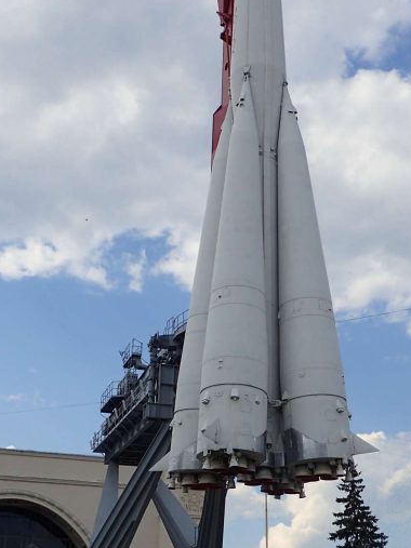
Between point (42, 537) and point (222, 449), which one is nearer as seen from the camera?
point (222, 449)

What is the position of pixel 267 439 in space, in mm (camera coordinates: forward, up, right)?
(19005, -3772, 1438)

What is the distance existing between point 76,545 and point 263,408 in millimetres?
28931

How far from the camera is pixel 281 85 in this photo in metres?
24.2

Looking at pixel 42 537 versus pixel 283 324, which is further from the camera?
pixel 42 537

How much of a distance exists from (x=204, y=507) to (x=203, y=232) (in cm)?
813

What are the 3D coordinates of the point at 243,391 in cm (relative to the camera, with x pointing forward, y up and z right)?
(1782, -252, 84)

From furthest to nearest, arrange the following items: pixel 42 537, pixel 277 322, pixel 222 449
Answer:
1. pixel 42 537
2. pixel 277 322
3. pixel 222 449

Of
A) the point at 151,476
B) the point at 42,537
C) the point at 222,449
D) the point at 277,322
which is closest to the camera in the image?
the point at 222,449

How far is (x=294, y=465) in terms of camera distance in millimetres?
18352

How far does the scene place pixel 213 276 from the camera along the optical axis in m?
20.1

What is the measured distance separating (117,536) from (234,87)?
570 inches

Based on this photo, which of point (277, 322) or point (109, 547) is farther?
point (109, 547)

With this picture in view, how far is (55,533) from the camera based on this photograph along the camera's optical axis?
145ft

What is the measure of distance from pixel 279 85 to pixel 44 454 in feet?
86.5

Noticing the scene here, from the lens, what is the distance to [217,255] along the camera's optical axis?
20.2 metres

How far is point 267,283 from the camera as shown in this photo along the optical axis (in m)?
21.0

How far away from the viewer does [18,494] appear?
139 feet

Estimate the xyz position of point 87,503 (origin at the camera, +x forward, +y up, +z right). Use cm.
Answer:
(4315, -1169, -600)

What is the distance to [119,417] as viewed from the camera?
30.3 metres

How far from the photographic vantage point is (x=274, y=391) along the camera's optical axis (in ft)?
64.5

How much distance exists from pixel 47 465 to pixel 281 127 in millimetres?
26360

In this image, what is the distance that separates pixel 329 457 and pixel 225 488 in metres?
3.98
